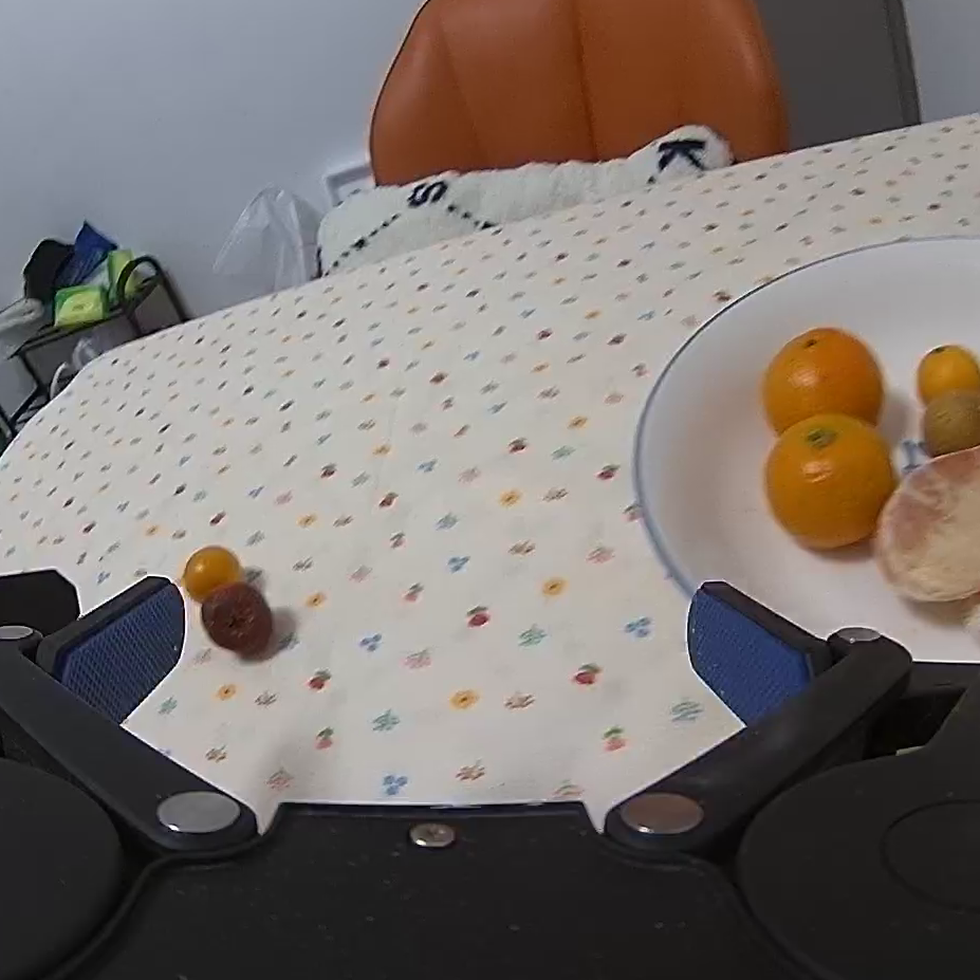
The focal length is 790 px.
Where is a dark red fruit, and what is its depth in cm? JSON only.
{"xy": [236, 612], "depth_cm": 25.8}
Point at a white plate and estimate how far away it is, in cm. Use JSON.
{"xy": [905, 297], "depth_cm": 25.3}
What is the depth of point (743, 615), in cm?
10.8
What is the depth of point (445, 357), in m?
0.395
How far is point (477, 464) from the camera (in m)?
0.313
